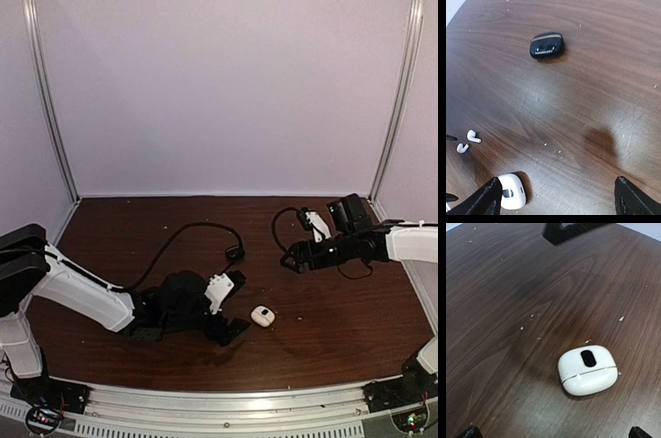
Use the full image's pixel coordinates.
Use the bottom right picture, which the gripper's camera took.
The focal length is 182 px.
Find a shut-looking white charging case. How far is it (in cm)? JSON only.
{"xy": [587, 370], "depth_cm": 15.6}
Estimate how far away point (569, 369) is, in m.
0.159
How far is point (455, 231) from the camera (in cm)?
38.5
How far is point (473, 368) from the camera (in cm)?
17.8
